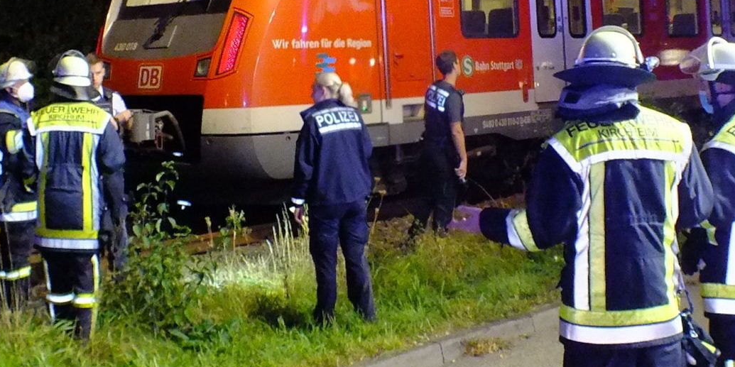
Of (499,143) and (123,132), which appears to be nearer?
(123,132)

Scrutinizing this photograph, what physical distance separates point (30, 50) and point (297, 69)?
450 centimetres

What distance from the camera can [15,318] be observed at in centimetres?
643

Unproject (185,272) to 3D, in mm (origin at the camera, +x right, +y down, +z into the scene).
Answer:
(-1083, 529, 7464)

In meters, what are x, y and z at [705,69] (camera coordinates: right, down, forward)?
(1.39, -0.47, 5.04)

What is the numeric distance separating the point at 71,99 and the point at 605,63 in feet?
12.2

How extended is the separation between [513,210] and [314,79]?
4.74 meters

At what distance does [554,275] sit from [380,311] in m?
1.60

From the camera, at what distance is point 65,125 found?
6584 mm

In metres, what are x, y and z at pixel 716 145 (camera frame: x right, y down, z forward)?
(1.30, -0.14, 4.60)

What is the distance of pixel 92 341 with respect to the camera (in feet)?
20.8

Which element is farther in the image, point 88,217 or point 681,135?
point 88,217

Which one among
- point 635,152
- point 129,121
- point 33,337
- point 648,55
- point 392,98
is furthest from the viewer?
point 648,55

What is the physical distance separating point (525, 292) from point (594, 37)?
4106mm

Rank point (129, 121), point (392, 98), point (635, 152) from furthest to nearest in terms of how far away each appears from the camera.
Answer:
point (392, 98)
point (129, 121)
point (635, 152)

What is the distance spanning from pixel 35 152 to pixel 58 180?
0.85ft

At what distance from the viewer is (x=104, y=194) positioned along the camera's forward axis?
24.3ft

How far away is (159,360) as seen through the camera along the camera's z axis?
619 centimetres

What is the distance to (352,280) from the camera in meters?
7.20

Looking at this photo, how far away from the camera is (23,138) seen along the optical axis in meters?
6.75

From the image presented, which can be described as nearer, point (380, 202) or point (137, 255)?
point (137, 255)

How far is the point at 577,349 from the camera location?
406cm

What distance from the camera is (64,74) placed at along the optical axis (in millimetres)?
6708
